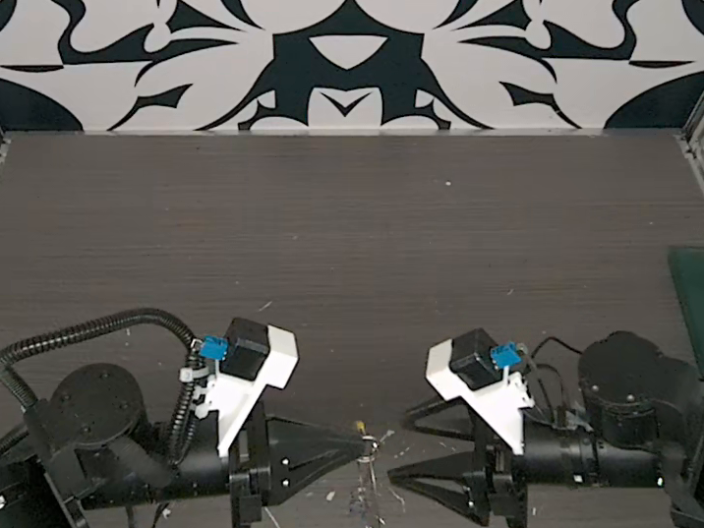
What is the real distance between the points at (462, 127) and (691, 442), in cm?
83.5
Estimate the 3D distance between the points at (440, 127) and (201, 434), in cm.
85.5
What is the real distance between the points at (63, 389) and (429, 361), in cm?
25.1
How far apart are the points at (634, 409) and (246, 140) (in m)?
0.895
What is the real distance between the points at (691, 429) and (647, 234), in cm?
71.2
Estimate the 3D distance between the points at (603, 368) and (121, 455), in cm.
31.0
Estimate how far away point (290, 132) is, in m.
1.267
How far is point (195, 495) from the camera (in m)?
0.525
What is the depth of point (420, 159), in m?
1.237
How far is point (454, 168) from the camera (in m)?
1.261
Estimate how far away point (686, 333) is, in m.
1.004
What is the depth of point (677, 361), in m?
0.471
